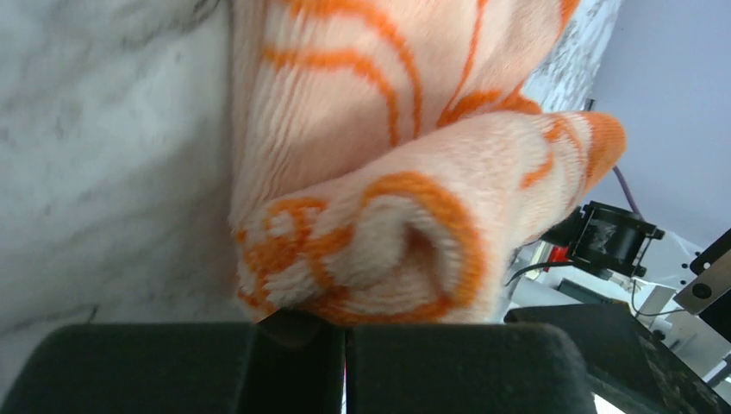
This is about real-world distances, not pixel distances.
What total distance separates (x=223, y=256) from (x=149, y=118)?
4.1 cm

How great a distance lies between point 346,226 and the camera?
8.0 centimetres

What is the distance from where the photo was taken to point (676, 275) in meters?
0.406

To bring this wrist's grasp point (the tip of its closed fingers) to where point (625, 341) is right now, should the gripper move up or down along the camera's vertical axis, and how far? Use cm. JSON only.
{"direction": "down", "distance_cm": 2.6}

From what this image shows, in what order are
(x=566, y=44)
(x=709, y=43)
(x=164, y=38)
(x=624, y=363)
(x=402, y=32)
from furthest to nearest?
(x=709, y=43), (x=566, y=44), (x=624, y=363), (x=402, y=32), (x=164, y=38)

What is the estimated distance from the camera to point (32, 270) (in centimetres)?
6.2

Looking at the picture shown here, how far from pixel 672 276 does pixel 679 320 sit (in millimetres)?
567

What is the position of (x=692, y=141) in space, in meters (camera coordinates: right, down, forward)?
(0.544, -0.117, 0.622)

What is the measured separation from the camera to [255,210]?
0.087m

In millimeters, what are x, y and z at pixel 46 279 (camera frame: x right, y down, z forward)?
(-57, 12, 65)

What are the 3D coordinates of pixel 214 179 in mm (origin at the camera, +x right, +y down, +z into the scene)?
(-35, -7, 85)

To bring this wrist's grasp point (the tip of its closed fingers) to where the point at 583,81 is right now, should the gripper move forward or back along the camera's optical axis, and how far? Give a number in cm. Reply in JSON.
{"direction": "forward", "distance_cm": 37.3}

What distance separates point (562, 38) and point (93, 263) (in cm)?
36.2

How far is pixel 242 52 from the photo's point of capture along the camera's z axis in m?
0.075

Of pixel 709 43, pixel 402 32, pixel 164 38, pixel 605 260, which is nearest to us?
pixel 164 38

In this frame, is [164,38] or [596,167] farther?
[596,167]

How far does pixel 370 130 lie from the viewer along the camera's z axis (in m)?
0.103

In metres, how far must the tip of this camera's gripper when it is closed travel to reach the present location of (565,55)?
0.331

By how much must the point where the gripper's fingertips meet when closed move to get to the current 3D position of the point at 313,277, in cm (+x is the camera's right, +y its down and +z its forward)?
(-0.5, -0.4, -6.6)

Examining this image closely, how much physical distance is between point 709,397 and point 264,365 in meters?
0.151

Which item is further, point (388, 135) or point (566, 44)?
point (566, 44)

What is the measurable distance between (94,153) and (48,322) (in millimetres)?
33

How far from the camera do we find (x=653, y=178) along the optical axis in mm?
689

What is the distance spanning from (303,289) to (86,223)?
0.142 feet

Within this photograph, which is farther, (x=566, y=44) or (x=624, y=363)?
(x=566, y=44)

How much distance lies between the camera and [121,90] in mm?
63

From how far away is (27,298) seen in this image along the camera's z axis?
6.4cm
